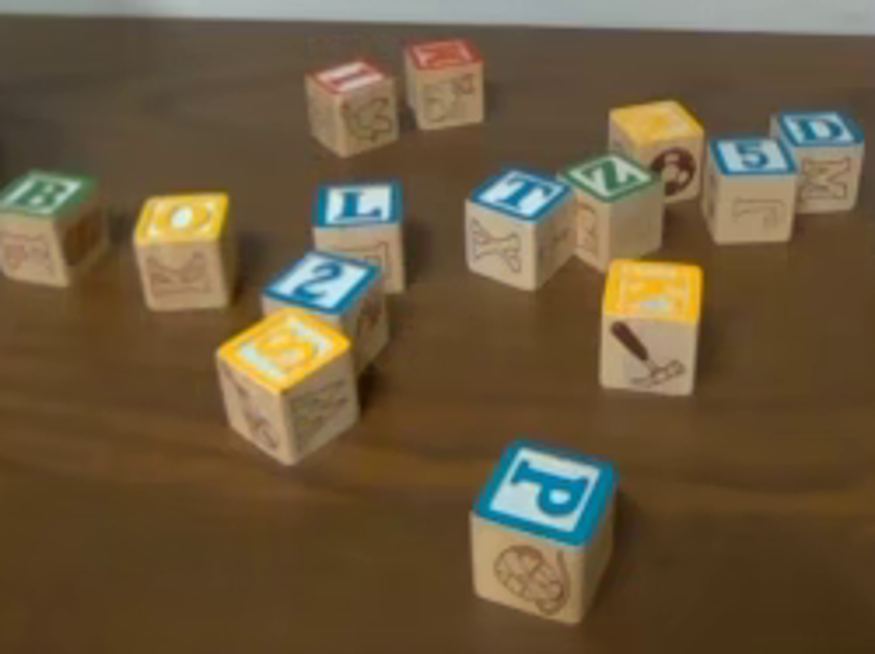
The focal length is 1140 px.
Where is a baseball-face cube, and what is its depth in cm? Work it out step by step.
Position in the image: (285, 361)
Edges: (232, 422), (349, 344)
Span in the image = √((349 - 232)² + (422 - 344)²) = 141 px
Physical span ≈ 4.4 cm
Depth = focal length × physical span / span in the image = 1140 × 4.4 / 141 = 35.6 cm
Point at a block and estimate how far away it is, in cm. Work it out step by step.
Position in the image: (540, 526)
Edges: (517, 605), (568, 453)
Span in the image = √((568 - 517)² + (605 - 453)²) = 160 px
Physical span ≈ 4.0 cm
Depth = focal length × physical span / span in the image = 1140 × 4.0 / 160 = 28.5 cm
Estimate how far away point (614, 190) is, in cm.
41.4
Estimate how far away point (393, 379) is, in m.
0.372
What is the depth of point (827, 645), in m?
0.283
